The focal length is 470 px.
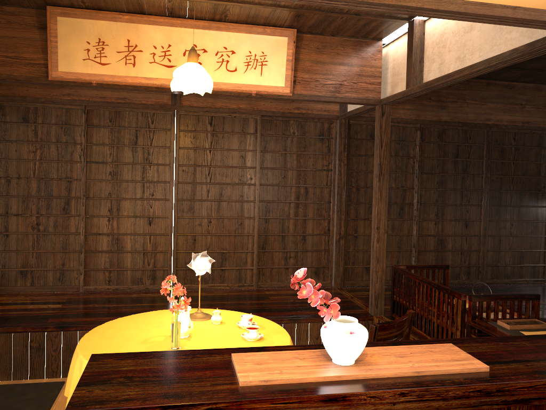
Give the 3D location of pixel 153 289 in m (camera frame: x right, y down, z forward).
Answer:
(-1.32, 1.08, 5.22)

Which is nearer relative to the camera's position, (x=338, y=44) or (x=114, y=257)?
(x=338, y=44)

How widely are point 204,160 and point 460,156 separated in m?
3.19

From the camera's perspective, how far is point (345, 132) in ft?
18.4

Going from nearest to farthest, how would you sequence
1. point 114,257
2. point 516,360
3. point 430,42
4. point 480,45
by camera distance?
point 516,360 → point 480,45 → point 430,42 → point 114,257

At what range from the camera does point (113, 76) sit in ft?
12.9

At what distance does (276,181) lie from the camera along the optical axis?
5.53 m

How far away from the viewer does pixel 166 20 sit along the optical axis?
3.94m

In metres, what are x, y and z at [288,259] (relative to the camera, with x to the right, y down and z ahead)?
(0.18, 0.80, 5.58)

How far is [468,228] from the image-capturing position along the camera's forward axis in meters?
5.99

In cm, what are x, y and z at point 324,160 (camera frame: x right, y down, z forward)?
(61, -37, 563)

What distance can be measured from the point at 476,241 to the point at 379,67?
2.87 metres

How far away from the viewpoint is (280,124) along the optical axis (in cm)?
551

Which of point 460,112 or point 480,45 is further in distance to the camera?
point 460,112

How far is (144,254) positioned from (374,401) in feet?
13.0

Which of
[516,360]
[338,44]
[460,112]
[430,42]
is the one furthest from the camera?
[460,112]

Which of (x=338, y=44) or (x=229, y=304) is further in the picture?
(x=229, y=304)

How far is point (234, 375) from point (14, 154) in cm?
424

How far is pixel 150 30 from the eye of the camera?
3.93 meters

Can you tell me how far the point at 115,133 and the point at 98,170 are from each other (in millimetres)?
437

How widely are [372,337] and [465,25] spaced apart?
89.1 inches

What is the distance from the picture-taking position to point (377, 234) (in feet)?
14.7

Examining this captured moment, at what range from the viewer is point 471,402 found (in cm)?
175
